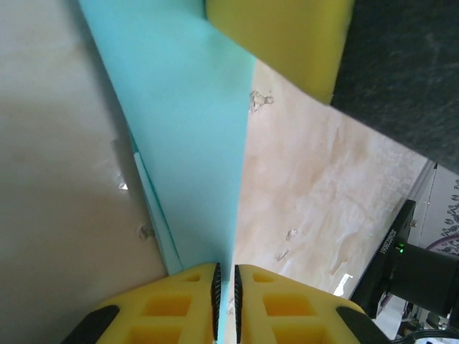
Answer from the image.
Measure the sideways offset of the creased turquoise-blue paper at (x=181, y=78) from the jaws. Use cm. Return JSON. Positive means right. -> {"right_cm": -1.1}
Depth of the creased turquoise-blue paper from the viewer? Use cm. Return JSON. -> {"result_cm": 6.8}
